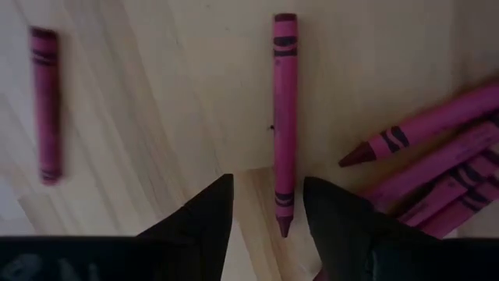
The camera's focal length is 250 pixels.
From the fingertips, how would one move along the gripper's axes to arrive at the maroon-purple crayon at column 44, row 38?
Left by 10.2 centimetres, up by 6.1 centimetres, forward by 2.2 centimetres
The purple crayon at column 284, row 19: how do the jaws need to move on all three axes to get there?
Right by 0.1 centimetres, up by 6.5 centimetres, back by 0.1 centimetres
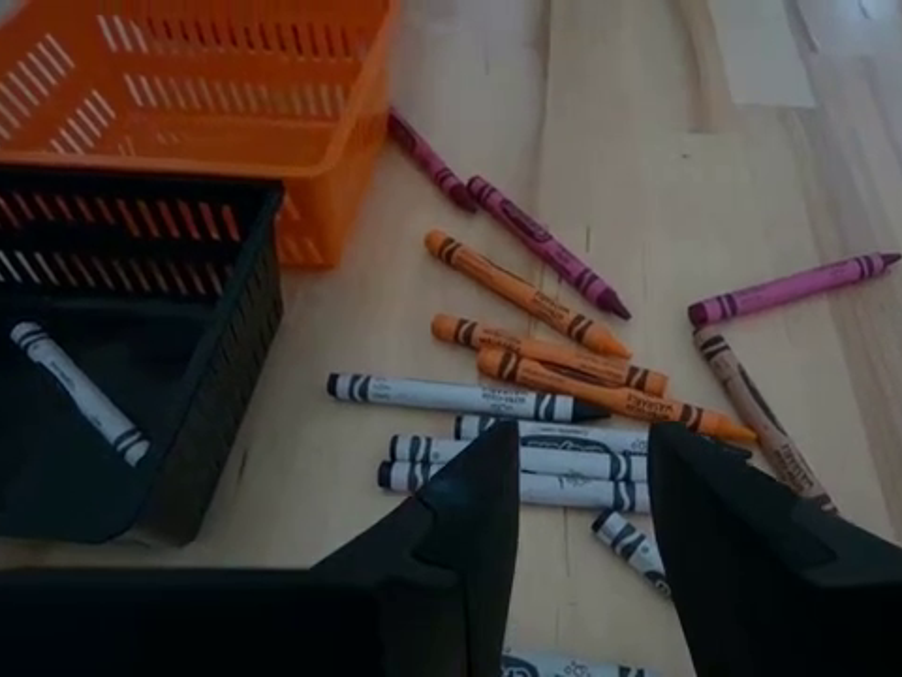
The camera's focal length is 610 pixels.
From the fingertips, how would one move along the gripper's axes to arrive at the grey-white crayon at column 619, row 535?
Right by 1.5 centimetres, down by 5.6 centimetres, forward by 4.6 centimetres
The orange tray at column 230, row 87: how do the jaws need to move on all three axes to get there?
Left by 14.7 centimetres, up by 6.6 centimetres, forward by 20.5 centimetres
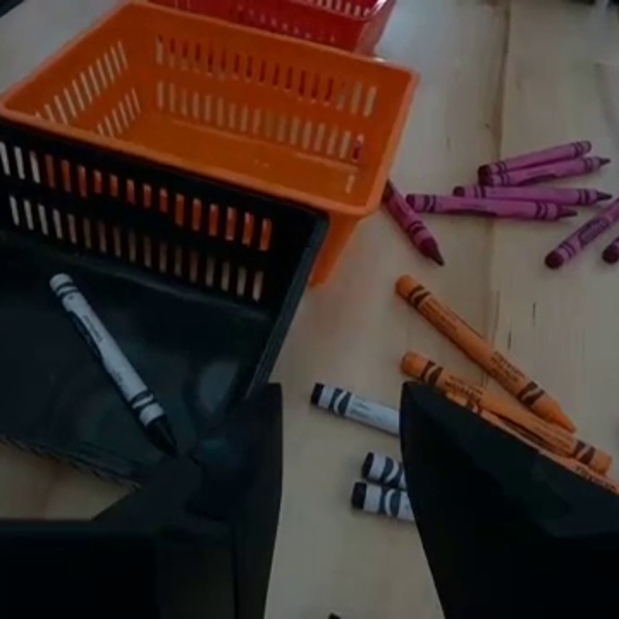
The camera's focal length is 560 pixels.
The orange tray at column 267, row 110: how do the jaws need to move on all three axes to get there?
Left by 2.3 centimetres, up by 5.1 centimetres, forward by 21.7 centimetres
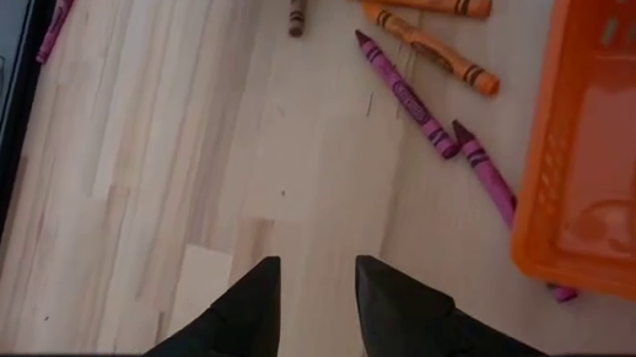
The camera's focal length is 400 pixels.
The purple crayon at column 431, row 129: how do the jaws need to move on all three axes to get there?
Right by 6.0 centimetres, up by 2.5 centimetres, forward by 10.2 centimetres
